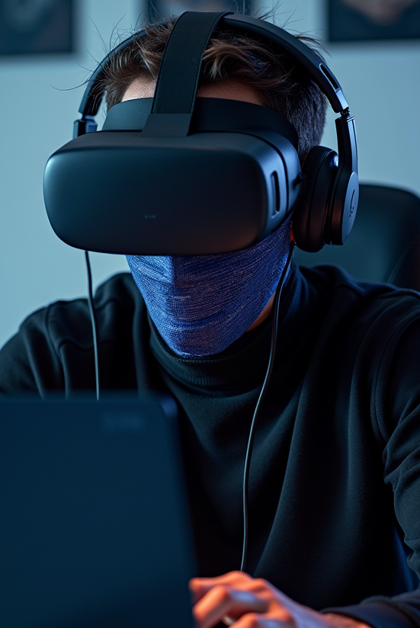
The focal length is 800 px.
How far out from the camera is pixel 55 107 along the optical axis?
2.33m

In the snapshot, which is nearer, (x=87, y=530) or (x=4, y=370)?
(x=87, y=530)

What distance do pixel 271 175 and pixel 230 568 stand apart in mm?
503

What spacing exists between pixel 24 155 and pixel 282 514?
67.6 inches

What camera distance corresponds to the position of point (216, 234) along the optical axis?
69 cm

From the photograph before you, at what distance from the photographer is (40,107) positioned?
2.34 meters

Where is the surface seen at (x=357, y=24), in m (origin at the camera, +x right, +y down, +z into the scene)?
(0.39, -0.78, 2.16)

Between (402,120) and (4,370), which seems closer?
(4,370)

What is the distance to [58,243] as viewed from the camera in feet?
7.69

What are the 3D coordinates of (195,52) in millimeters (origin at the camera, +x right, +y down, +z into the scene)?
(-15, -261, 804)

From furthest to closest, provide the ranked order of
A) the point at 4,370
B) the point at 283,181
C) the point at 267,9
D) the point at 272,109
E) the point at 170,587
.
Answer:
the point at 267,9 → the point at 4,370 → the point at 272,109 → the point at 283,181 → the point at 170,587

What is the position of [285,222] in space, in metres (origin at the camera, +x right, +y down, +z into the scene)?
(0.09, -0.10, 0.92)

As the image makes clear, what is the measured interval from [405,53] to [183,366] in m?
1.50

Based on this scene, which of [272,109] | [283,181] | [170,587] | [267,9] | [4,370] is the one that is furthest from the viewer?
[267,9]

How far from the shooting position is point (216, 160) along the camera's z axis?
2.19ft

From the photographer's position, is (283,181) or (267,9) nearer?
(283,181)

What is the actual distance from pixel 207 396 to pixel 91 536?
1.95 ft

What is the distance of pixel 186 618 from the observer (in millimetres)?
401

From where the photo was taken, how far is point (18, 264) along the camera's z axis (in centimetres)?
238

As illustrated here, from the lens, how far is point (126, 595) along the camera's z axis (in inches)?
15.9

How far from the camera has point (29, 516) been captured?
417 mm

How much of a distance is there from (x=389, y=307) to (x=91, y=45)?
63.1 inches

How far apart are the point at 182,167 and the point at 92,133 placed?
149 mm
